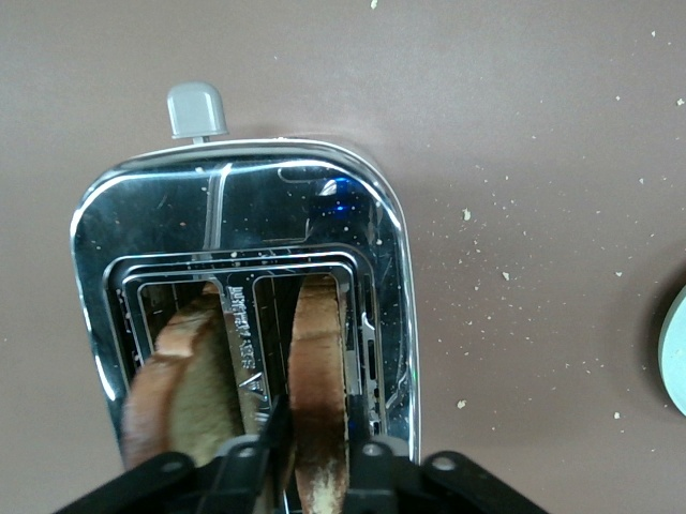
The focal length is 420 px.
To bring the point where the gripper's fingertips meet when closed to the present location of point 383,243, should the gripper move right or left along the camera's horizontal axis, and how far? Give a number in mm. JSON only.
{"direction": "right", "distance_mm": 25}

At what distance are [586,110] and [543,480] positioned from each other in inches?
14.06

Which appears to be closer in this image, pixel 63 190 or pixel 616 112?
pixel 616 112

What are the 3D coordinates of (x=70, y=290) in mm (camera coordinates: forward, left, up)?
(376, 253, -27)

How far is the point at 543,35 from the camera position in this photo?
0.31 meters

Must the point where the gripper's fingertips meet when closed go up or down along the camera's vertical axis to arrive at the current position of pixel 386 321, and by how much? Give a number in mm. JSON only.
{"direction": "up", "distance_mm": 36}

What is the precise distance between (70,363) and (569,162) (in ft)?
1.60

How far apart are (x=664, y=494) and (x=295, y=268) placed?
485 millimetres

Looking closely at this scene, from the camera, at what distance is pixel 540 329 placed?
0.37m

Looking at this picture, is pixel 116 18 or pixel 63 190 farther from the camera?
pixel 63 190

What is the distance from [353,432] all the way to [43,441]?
45.1 centimetres

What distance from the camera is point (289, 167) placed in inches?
6.44

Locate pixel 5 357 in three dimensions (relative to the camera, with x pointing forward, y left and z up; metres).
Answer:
(0.399, 0.330, -0.093)

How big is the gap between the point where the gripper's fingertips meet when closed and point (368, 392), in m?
0.03

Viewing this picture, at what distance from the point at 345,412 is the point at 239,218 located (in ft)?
0.28

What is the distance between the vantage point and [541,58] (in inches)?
12.28

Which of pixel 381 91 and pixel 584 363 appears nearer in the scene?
pixel 381 91

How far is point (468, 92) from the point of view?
32.0cm

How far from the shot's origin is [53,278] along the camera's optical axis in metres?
0.37

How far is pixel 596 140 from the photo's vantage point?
32.7 centimetres

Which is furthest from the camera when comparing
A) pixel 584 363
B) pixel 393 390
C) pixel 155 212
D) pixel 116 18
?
pixel 584 363

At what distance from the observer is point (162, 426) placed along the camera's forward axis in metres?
0.15

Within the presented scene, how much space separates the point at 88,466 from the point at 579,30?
60.5 centimetres

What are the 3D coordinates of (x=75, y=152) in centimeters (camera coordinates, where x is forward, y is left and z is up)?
(34.1, 22.4, 9.0)

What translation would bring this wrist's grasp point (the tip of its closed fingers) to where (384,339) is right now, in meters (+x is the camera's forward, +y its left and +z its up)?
(0.019, -0.027, 0.028)

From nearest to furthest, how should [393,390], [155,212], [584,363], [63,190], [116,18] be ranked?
1. [155,212]
2. [393,390]
3. [116,18]
4. [63,190]
5. [584,363]

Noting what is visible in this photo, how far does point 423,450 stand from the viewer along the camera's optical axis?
1.363 ft
